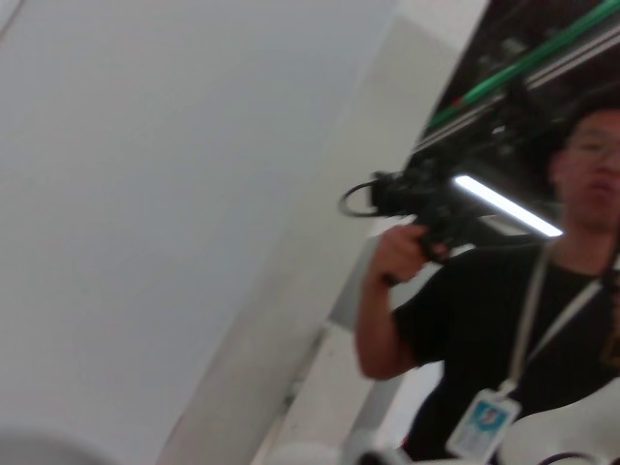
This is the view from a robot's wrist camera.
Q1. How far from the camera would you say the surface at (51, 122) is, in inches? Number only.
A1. 25.4

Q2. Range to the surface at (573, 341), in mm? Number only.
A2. 800

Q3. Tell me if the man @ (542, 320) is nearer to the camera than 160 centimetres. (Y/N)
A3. Y.

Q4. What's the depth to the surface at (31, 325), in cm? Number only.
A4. 63.9

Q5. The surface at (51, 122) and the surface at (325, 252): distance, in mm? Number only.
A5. 857

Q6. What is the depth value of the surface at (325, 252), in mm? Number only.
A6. 1421

